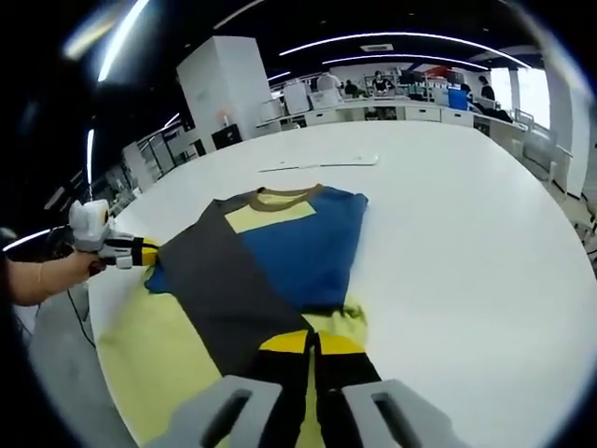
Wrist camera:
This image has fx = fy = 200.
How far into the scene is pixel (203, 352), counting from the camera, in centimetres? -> It's 14.4 centimetres away.
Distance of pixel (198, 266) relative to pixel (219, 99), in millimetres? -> About 2867 millimetres apart.
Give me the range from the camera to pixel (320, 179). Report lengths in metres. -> Roughly 0.361 metres from the viewpoint.
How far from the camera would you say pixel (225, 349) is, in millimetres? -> 143 millimetres, roughly.
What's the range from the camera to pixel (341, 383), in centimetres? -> Around 6.1 centimetres.
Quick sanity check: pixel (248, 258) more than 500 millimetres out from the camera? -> no
